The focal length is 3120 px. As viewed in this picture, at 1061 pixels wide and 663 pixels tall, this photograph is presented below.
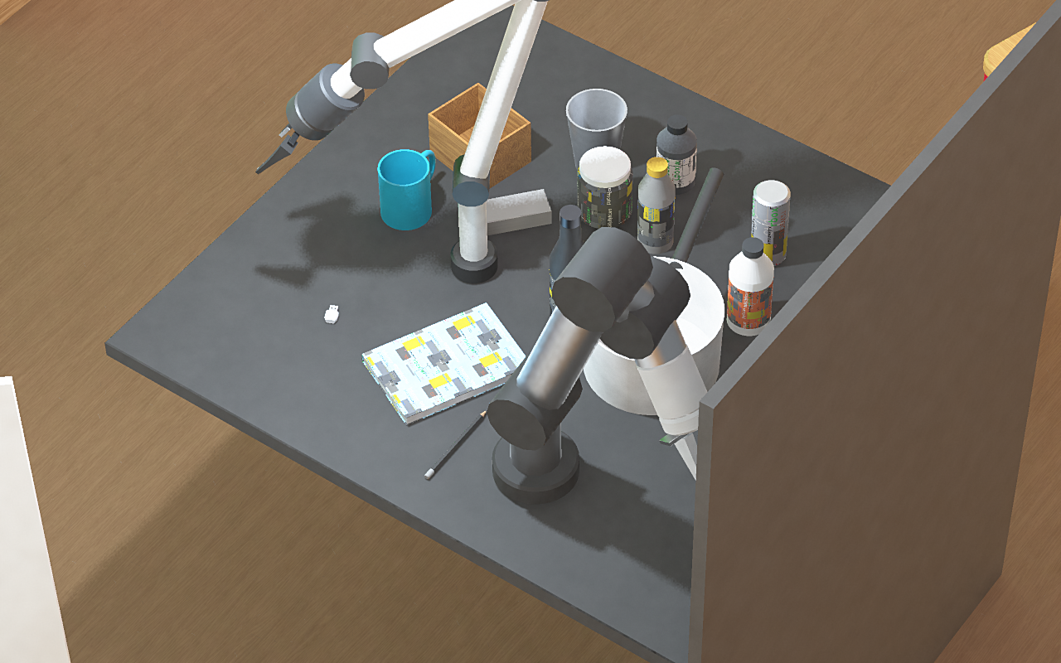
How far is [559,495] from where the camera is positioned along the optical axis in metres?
4.262

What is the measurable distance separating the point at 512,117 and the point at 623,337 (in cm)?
76.8

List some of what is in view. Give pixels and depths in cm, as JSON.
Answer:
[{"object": "bottle", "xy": [750, 289], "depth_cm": 439.4}, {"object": "book", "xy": [444, 363], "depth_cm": 441.7}]

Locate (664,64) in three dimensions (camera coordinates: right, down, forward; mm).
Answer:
(255, -510, 5956)

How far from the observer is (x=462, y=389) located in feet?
14.384

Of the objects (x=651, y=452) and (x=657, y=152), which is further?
(x=657, y=152)

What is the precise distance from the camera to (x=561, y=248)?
4349 millimetres

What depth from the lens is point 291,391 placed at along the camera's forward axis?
4.407 metres

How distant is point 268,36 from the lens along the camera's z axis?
602.1cm

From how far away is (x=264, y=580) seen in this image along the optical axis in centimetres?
514.1

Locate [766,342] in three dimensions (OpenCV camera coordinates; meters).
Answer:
(0.281, 0.013, 3.716)

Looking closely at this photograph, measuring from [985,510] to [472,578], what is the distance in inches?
33.77

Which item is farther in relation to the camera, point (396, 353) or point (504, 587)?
point (504, 587)

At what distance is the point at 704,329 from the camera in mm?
4462

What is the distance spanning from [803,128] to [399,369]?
1.644 metres

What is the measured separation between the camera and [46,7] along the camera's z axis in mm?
6083

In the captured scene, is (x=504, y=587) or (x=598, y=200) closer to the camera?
(x=598, y=200)

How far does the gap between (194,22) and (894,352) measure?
2313 mm
